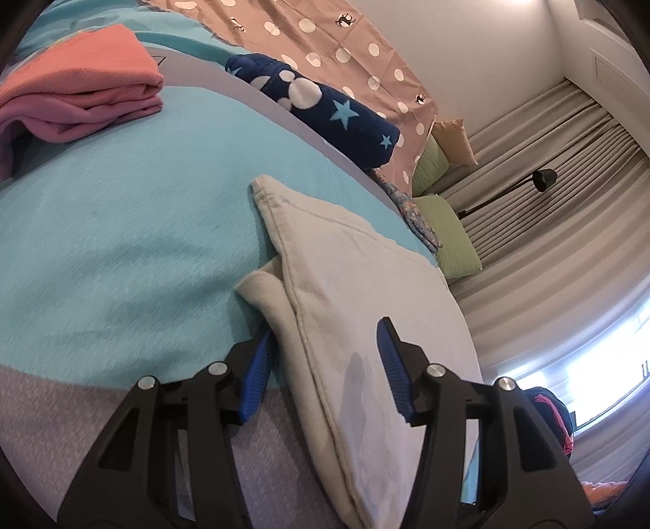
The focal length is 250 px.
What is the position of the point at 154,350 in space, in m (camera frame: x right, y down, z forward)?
(-0.063, 0.033, 0.070)

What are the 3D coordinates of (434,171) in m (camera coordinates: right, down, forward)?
(0.689, -0.570, 1.451)

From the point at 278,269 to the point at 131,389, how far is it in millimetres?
94

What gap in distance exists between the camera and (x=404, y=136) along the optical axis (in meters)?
1.127

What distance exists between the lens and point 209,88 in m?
0.197

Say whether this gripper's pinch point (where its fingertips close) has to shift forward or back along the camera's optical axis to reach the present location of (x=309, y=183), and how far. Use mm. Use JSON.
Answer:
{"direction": "forward", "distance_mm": 99}

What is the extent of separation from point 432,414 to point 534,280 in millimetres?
1582

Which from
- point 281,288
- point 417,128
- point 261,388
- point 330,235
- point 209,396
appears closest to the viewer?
point 209,396

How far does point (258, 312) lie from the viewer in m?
0.118

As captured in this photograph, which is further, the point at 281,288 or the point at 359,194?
the point at 359,194

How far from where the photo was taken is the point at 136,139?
0.105 metres

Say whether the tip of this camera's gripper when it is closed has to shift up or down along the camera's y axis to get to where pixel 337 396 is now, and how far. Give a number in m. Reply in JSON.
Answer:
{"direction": "down", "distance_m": 0.028}

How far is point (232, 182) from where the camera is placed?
0.150 m

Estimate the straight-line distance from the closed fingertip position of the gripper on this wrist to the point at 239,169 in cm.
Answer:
12.1

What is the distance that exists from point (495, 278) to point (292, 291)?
1.547m

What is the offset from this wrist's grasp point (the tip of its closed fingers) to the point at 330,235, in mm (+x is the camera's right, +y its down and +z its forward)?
(2, -52, 51)

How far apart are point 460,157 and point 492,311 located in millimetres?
1022

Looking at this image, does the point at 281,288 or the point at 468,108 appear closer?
the point at 281,288

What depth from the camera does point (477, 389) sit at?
0.220 feet

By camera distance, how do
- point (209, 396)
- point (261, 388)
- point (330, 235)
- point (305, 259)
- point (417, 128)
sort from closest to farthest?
point (209, 396), point (261, 388), point (305, 259), point (330, 235), point (417, 128)

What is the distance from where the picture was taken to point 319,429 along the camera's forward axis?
0.290 feet

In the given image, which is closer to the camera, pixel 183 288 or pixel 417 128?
pixel 183 288

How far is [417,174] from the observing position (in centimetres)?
138.8

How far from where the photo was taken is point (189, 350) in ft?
0.268

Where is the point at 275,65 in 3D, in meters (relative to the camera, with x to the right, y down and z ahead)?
(-0.094, -0.346, 0.340)

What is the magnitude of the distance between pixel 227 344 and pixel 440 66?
164.7 centimetres

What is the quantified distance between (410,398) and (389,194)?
19.07 inches
